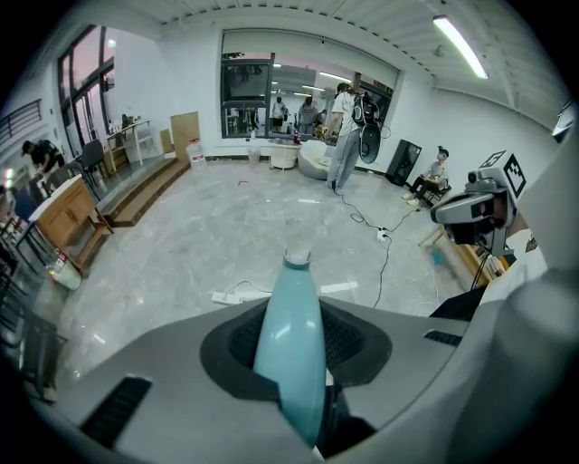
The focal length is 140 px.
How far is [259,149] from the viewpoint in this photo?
225.0cm

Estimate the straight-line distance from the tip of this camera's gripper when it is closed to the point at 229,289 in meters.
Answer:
0.849

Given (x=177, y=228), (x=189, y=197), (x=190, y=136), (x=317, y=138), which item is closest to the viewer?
(x=177, y=228)

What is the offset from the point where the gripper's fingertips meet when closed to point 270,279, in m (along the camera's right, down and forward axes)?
(-0.141, 0.270, 0.771)

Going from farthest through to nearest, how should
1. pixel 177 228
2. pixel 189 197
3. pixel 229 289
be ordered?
pixel 189 197, pixel 177 228, pixel 229 289

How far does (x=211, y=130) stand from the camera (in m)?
1.974

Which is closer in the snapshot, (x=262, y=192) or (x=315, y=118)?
(x=262, y=192)

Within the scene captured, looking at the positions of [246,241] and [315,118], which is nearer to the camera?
[246,241]

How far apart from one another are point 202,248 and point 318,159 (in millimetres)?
2100

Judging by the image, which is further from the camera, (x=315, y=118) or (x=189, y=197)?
(x=315, y=118)

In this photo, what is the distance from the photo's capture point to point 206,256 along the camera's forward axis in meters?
0.923

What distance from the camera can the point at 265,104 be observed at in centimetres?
200.3

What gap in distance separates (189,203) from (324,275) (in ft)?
5.199

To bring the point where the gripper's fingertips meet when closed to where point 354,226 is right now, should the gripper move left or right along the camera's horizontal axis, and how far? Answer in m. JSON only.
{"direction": "right", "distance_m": 0.672}

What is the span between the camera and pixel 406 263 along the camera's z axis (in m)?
1.111

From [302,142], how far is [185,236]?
2.331m

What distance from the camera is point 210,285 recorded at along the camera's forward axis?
784 mm

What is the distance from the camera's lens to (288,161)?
2.154 metres

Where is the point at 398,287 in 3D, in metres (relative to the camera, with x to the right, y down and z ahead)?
(0.891, 0.469, 0.916)

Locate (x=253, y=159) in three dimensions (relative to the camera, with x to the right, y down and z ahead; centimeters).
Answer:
(-68.3, -132.8, 230.4)

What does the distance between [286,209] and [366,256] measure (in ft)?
3.005

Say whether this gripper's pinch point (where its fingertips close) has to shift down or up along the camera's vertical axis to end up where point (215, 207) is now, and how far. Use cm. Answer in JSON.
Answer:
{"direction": "up", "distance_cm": 29.9}

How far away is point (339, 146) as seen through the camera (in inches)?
60.96

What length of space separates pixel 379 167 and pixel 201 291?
4.029 meters

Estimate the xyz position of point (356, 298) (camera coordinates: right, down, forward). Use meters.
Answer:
(0.458, 0.468, 0.842)

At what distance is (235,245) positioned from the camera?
1.037m

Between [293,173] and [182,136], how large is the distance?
226.1cm
